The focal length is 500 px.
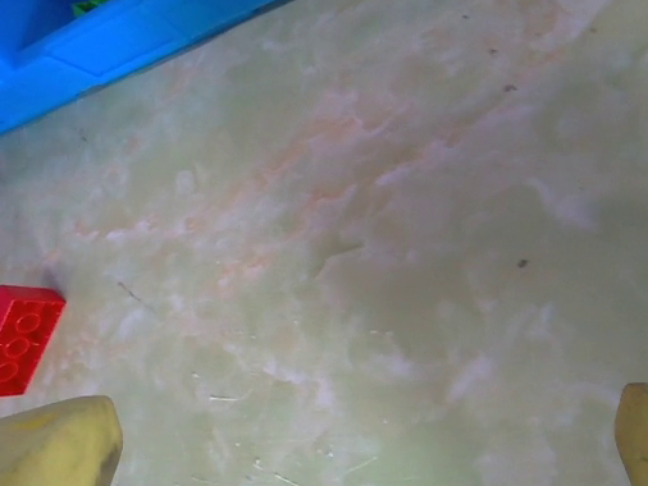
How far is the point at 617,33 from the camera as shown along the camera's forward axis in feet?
0.581

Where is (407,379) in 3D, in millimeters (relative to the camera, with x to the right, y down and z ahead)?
(33, 54, 198)

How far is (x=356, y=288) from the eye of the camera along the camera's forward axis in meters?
0.217

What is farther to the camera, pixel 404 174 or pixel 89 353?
pixel 89 353

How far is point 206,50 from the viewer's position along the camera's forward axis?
29.2cm

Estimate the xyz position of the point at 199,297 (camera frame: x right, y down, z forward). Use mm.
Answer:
(-64, 28, 262)

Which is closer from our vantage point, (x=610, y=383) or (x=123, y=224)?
(x=610, y=383)

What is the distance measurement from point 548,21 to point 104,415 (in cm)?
20.3

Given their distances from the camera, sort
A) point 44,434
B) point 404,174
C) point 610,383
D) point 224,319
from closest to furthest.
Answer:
point 44,434 → point 610,383 → point 404,174 → point 224,319

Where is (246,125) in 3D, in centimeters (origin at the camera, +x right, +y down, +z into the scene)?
(-4.1, -6.2, 26.5)

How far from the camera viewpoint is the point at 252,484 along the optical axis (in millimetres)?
227

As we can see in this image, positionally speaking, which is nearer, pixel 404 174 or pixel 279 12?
pixel 404 174

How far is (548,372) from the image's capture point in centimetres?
17.3

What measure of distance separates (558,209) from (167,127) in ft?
0.729

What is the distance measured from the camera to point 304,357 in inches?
8.83

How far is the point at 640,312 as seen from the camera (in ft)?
0.528

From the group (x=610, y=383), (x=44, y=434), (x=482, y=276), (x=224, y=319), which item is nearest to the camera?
(x=44, y=434)

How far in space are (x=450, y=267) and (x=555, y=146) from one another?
62mm

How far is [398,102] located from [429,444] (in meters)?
0.143

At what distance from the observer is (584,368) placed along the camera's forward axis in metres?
0.167

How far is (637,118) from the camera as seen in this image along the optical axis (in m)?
0.170

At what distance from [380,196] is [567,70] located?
90 mm

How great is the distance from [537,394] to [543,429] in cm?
1.2
